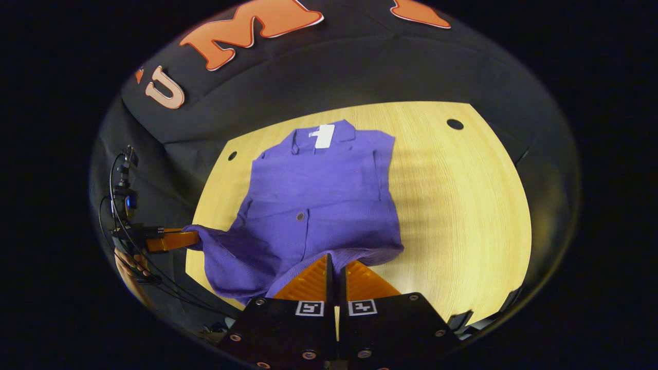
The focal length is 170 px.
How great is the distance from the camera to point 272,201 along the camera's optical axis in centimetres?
38.6

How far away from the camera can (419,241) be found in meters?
0.26

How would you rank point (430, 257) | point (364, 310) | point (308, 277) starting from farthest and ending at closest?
1. point (430, 257)
2. point (308, 277)
3. point (364, 310)

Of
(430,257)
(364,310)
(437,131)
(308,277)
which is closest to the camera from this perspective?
(364,310)

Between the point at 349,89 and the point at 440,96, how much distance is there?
32.0 centimetres

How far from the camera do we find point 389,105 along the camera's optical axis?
0.47 meters

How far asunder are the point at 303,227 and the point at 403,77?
53.0cm

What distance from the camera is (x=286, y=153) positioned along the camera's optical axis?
0.47 meters

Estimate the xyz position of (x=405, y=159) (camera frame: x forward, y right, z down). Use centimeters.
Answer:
(35.5, 17.9, -8.2)

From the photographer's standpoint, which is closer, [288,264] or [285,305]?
[285,305]

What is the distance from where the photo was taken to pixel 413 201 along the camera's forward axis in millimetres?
301

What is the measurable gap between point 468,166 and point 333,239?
0.37 metres

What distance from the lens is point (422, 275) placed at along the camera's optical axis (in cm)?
22.3

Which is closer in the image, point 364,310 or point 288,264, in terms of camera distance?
point 364,310

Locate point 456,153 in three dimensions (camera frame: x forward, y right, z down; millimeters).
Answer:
(316, 319, -104)

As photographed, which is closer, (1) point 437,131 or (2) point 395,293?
(2) point 395,293

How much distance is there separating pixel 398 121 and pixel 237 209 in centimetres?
57.4

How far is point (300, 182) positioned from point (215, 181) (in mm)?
451

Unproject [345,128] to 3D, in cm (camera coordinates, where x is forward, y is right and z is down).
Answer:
(45.9, 4.7, -20.6)

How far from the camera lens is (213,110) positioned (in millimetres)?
445

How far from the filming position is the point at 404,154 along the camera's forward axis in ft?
1.19

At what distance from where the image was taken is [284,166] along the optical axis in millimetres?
444

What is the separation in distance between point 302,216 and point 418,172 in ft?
0.91
